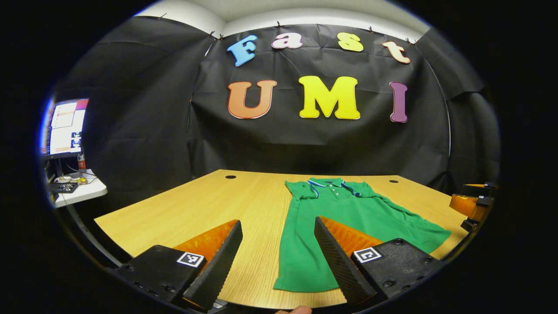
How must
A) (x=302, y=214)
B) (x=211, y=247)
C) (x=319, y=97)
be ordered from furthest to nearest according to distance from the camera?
(x=319, y=97), (x=302, y=214), (x=211, y=247)

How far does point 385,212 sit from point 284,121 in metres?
0.674

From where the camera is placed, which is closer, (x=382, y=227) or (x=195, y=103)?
(x=382, y=227)

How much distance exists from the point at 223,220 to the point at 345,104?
82.7 cm

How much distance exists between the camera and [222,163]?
0.828 metres

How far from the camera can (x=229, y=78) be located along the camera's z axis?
0.739 meters

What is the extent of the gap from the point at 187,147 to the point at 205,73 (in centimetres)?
62.0

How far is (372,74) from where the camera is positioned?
0.601m

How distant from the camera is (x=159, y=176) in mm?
579

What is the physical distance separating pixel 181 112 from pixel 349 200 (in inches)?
40.40

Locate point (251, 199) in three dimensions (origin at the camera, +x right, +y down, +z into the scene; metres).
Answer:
(-0.087, 0.148, 0.428)

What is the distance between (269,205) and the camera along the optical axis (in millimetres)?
391

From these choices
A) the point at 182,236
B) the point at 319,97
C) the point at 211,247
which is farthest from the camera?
the point at 319,97

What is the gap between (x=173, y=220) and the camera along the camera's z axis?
0.244 metres

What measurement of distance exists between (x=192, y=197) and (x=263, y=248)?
0.313m

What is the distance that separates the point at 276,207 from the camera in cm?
37.8

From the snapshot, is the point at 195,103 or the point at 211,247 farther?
the point at 195,103

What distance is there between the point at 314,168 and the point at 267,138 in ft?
1.058

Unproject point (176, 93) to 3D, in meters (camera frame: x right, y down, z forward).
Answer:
(-0.636, -0.464, 0.605)

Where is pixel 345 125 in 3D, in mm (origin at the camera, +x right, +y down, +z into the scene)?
(372, -209, 691)

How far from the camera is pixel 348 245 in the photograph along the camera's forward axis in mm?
79

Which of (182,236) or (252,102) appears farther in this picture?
(252,102)

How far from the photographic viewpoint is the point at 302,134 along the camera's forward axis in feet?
2.422
